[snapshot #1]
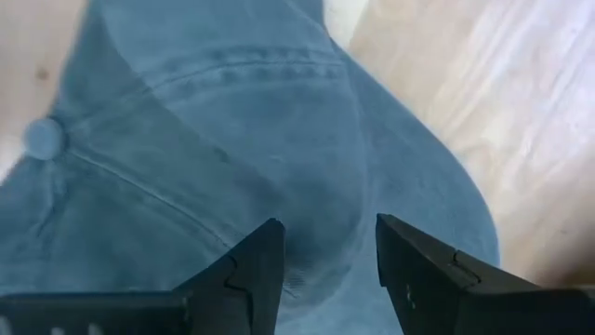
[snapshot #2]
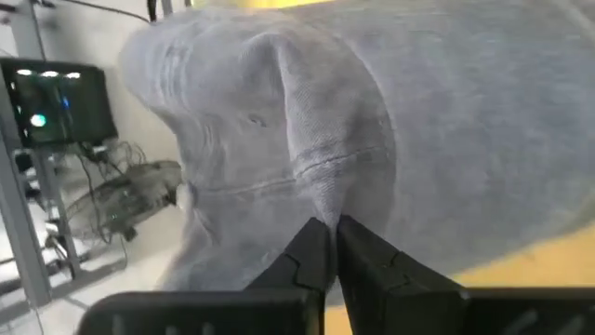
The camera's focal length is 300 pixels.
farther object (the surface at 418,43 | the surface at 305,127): surface at 418,43
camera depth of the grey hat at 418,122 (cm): 13.2
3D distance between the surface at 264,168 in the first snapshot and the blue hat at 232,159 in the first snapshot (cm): 1.5
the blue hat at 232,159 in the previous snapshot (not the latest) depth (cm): 13.4
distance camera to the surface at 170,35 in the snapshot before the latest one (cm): 12.1
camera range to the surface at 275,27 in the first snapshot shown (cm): 12.3
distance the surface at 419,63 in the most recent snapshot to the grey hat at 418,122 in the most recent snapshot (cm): 2.8
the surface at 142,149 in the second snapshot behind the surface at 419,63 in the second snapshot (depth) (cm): 167.7
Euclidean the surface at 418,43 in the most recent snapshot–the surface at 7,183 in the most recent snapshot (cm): 226.6
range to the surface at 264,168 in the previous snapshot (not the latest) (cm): 13.5
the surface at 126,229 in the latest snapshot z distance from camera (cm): 134.4
